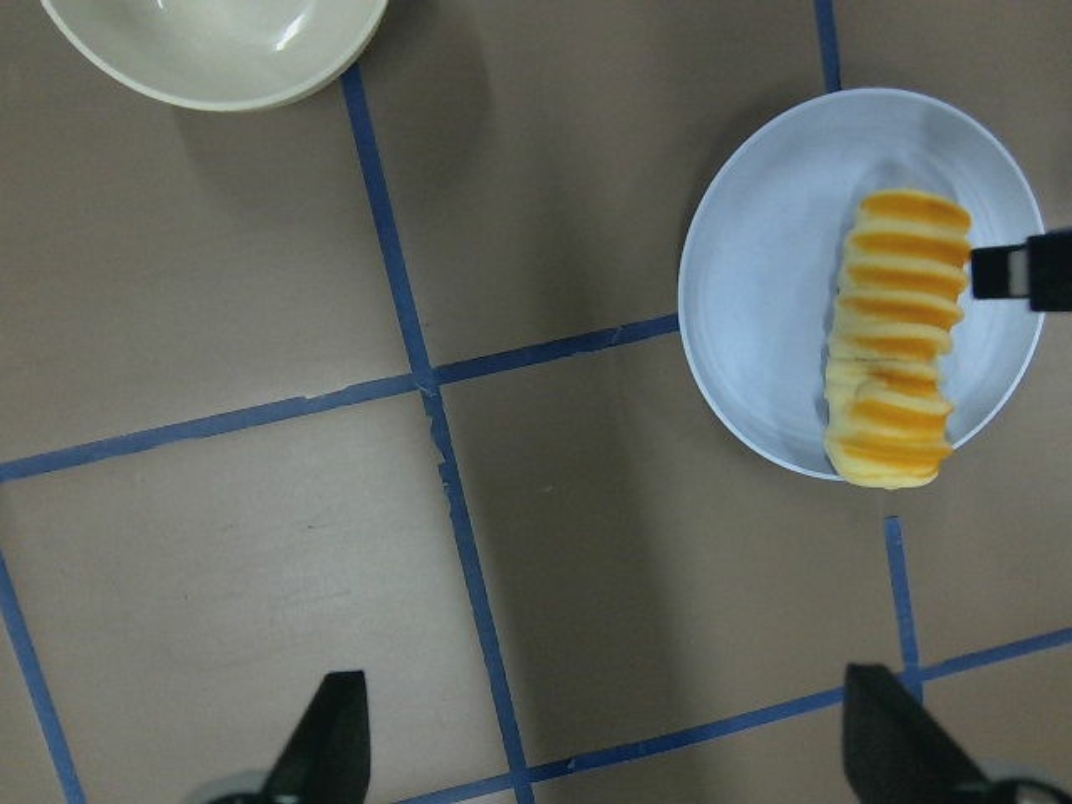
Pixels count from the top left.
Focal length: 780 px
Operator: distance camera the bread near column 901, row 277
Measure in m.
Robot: The bread near column 901, row 277 sits about 0.384 m away.
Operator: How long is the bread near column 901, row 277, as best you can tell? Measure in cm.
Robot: Best guess, 14.9 cm.
